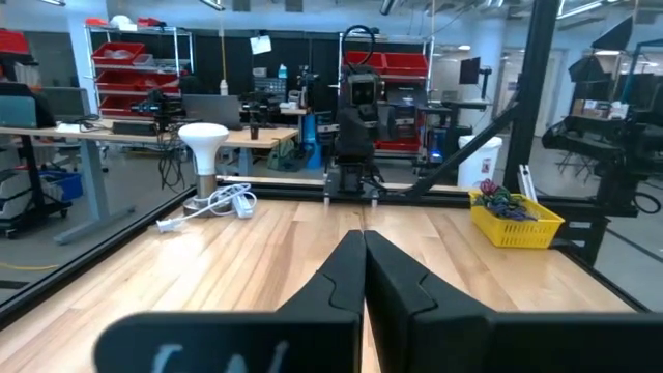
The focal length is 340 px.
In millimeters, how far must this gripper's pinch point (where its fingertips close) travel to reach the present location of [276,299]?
339

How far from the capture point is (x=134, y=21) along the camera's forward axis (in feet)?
14.706

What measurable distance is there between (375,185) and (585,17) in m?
5.302

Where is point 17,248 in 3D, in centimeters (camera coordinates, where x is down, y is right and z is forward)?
(38.7, -209.6, 219.4)

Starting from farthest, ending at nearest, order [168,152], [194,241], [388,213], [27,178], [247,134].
[27,178], [247,134], [168,152], [388,213], [194,241]

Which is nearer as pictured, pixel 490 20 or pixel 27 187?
pixel 27 187

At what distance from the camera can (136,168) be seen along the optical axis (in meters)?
4.038

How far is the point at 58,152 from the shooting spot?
3.002 m

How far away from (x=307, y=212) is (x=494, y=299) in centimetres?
39.1

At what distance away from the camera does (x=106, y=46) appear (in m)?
4.364

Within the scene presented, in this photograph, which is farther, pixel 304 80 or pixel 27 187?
pixel 304 80

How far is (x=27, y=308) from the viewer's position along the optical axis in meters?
0.376

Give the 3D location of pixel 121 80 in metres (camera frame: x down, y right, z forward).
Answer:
(-1.445, -2.814, 4.397)

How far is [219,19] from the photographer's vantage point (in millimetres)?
4584

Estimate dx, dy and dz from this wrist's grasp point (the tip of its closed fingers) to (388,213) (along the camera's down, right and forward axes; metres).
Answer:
(0.033, 0.106, 0.603)

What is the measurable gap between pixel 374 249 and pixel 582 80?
17.940 ft

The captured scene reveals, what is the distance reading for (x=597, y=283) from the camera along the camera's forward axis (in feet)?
1.565

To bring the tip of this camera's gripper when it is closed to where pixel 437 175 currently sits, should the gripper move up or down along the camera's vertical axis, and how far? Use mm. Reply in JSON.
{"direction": "up", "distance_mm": 50}

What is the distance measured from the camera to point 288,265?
0.495 meters

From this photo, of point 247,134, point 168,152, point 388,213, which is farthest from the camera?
point 247,134

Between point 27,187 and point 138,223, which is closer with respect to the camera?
point 138,223

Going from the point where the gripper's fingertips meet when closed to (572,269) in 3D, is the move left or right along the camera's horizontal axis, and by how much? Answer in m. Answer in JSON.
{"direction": "right", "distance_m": 0.356}

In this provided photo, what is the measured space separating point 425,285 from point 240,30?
5135mm

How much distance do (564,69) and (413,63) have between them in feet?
7.205

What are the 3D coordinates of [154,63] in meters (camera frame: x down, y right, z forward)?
(-1.679, -2.396, 4.442)

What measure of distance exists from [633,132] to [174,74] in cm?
480.7

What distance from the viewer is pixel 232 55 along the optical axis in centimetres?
460.8
